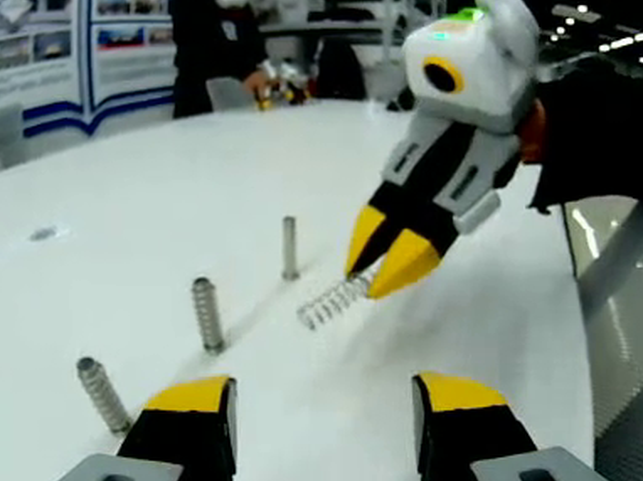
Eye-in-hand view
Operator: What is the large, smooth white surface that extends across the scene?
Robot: A white tabletop
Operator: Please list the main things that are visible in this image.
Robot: The image shows a white table, upright metal pins, coiled springs, grippers with yellow and black fingers, display panels and a person in dark clothing in the background.
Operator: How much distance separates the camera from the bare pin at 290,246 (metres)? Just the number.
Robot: 0.30
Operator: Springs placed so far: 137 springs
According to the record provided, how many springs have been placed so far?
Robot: 137 springs
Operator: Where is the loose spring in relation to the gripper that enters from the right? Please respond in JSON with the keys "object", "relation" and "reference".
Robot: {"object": "loose spring", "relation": "held between the tips of", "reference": "gripper entering from the right"}
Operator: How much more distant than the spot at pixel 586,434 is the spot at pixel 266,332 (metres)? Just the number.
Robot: 0.11
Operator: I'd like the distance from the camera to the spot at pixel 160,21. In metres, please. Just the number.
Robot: 1.99
